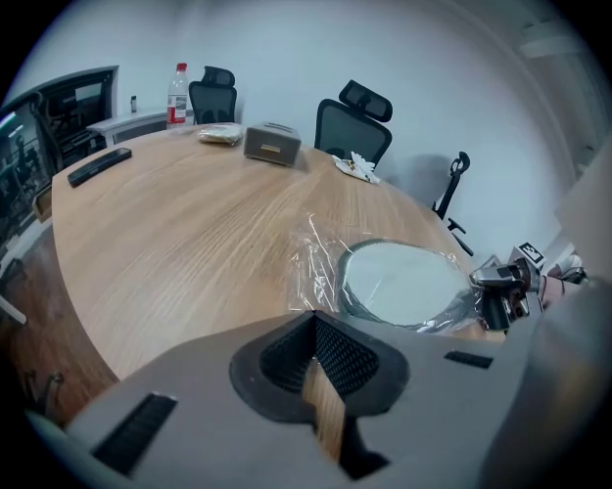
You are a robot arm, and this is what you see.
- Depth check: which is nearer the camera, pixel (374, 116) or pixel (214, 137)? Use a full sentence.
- Between pixel (374, 116) and pixel (214, 137), the one that comes first in depth is pixel (214, 137).
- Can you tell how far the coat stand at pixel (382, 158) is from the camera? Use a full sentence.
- I don't see the coat stand anywhere in the frame.
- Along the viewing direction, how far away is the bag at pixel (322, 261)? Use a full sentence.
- The camera sees the bag at pixel (322, 261) at a depth of 15.6 cm.
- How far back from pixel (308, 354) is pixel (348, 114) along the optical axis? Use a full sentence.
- Pixel (348, 114) is more remote from the camera than pixel (308, 354) by 58.4 cm.
